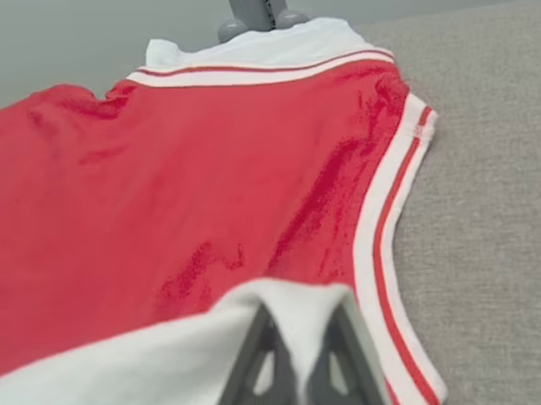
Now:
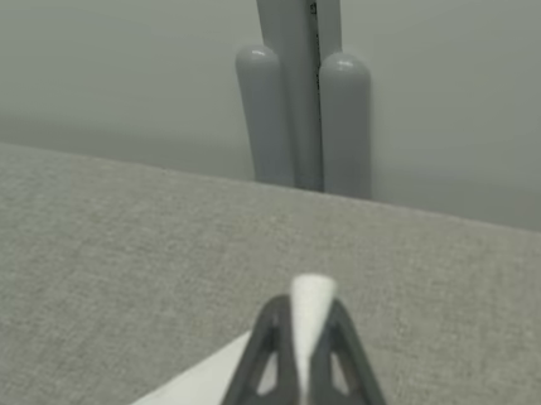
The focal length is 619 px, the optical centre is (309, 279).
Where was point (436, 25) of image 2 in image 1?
out of view
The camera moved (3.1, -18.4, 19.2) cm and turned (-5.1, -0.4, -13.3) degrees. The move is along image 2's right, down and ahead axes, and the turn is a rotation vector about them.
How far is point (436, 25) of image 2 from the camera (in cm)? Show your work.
In image 1: out of view, so can't triangulate
Estimated depth: about 42.2 cm
